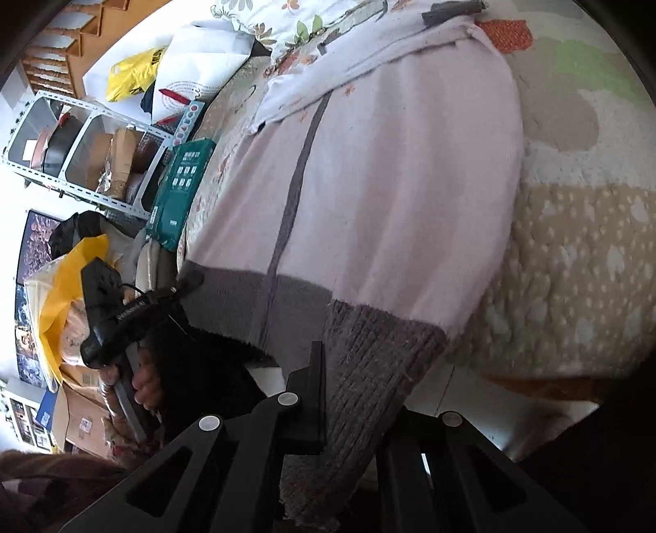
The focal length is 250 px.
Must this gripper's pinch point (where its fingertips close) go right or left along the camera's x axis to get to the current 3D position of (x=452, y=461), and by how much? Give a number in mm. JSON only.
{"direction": "right", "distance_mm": 32}

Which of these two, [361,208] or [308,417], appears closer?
[308,417]

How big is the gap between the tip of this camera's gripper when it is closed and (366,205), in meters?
0.090

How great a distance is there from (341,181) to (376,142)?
0.128 ft

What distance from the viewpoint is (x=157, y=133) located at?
79.5 cm

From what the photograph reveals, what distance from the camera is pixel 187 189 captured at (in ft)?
1.937

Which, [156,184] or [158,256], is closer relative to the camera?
[158,256]

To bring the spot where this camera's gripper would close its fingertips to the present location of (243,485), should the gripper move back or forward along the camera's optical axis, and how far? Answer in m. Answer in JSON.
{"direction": "back", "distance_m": 0.087}

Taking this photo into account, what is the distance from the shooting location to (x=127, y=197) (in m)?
0.792

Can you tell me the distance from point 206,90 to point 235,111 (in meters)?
0.239

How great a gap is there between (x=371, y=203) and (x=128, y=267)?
843mm

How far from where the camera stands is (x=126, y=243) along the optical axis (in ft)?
2.851

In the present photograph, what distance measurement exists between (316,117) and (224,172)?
0.960 ft

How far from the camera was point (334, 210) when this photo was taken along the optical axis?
173mm

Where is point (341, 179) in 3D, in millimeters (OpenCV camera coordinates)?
(13, -76, 178)

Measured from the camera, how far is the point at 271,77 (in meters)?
0.484

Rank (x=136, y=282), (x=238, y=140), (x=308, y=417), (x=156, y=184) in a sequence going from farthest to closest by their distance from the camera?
(x=156, y=184), (x=136, y=282), (x=238, y=140), (x=308, y=417)

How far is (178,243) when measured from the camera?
0.595 m

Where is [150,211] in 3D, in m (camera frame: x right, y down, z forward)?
(-0.759, -0.302, 0.874)

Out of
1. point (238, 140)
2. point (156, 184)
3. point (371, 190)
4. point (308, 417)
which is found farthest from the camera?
point (156, 184)

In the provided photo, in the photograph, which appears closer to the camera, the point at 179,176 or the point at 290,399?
the point at 290,399

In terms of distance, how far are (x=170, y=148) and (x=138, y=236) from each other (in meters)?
0.339

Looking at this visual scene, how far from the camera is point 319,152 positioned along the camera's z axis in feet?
0.694

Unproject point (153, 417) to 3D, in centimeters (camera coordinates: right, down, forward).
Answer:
(-19.3, 15.4, 20.4)

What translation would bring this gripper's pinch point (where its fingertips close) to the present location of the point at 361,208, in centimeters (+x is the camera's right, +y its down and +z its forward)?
(2.2, -8.2, 2.4)

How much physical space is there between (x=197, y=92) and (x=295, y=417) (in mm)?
1014

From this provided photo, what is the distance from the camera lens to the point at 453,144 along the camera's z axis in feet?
0.372
